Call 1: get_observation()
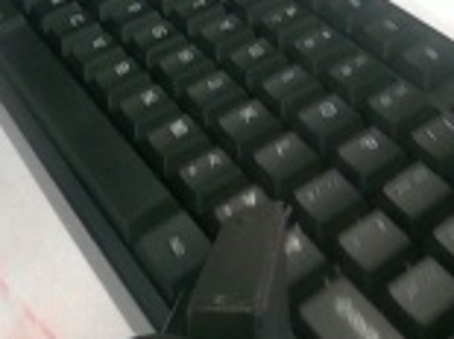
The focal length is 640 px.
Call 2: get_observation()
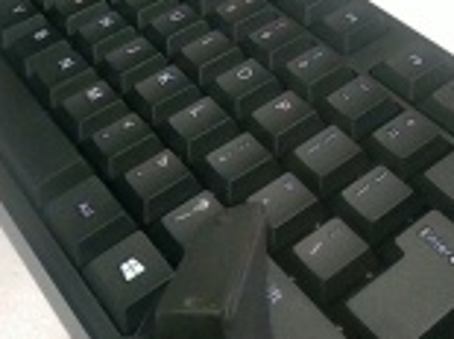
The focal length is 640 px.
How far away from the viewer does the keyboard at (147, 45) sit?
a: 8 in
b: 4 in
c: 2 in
a
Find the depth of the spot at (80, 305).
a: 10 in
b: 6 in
b
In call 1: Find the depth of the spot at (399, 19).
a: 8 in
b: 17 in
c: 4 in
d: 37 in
a
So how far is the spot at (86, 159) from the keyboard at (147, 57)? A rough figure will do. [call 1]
2 in
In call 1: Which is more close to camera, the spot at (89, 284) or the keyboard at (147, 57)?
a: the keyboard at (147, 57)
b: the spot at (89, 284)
b
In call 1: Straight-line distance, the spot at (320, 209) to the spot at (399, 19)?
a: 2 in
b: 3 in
b
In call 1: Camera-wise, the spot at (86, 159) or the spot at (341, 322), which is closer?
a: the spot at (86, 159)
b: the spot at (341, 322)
b
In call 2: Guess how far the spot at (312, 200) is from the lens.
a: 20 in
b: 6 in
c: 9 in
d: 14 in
b
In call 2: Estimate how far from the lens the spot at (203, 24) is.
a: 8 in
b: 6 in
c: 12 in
a
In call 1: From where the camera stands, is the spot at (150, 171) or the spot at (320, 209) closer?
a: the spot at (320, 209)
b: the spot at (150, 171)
a
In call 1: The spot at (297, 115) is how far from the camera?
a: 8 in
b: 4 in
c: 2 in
a
